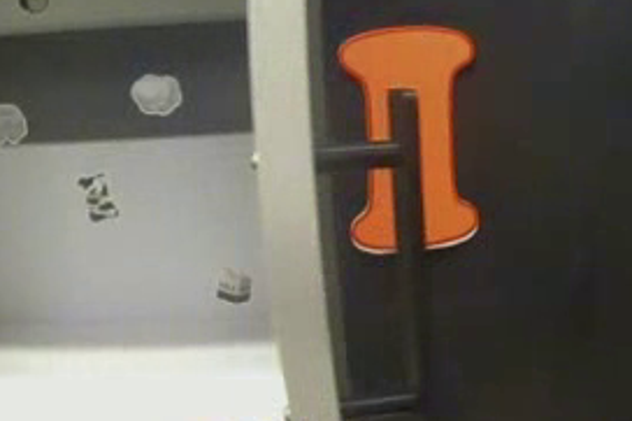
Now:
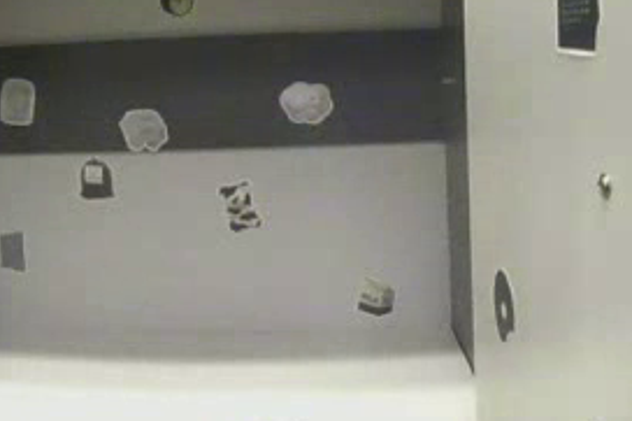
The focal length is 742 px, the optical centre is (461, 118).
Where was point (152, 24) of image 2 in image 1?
[11, 21]
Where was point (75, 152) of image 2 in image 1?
out of view
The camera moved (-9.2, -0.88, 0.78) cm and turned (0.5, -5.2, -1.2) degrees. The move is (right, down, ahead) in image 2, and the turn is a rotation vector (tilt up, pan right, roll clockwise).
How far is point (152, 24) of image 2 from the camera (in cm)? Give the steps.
Match in image 1: (11, 21)
Lens distortion: too large to triangulate
Depth ≈ 72.1 cm
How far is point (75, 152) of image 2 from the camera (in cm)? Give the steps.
Match in image 1: out of view, so can't triangulate
Depth ≈ 70.6 cm
